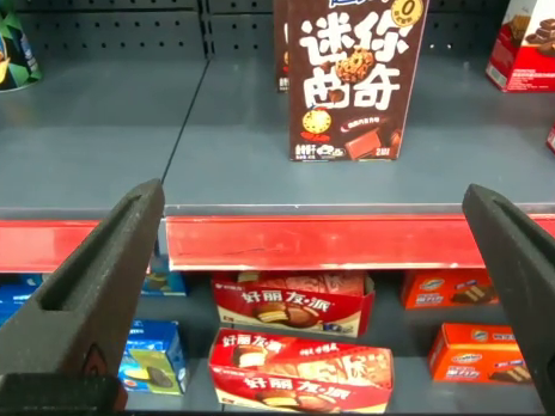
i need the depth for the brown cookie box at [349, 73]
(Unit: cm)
27 cm.
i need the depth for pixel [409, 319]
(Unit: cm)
67 cm.
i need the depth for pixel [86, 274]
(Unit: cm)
9 cm.
